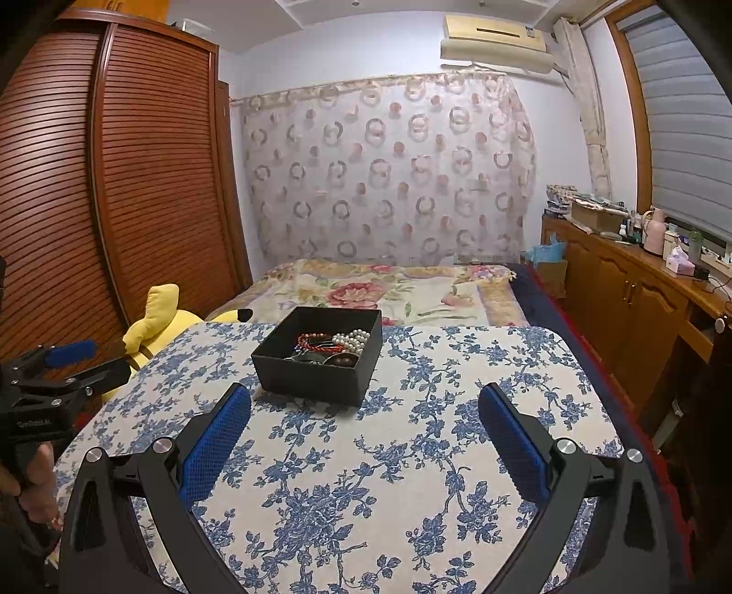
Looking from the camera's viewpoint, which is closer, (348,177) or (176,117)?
(176,117)

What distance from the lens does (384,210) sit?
6.787ft

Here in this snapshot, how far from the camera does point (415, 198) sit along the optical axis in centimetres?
198.8

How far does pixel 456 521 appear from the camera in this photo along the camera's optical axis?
0.166m

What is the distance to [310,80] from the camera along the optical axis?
166.3 centimetres

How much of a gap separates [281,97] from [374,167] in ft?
3.313

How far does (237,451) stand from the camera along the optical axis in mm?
243

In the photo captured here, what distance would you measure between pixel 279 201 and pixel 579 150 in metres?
2.530

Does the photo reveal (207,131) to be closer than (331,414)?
No

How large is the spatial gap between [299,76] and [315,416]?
8.064ft

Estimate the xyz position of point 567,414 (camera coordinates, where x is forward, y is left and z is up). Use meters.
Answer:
(0.235, -0.223, -0.117)

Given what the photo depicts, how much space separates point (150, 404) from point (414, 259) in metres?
2.093

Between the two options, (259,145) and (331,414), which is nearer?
(331,414)

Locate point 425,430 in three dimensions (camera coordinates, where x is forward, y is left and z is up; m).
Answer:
(0.258, -0.061, -0.122)

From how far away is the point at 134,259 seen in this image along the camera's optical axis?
73.8 centimetres

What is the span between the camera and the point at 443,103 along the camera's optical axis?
5.293 feet

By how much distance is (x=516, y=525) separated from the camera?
0.148 meters

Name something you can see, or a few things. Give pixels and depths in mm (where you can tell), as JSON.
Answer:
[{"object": "box", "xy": [316, 379], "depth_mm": 290}, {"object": "red bracelet", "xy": [316, 342]}]
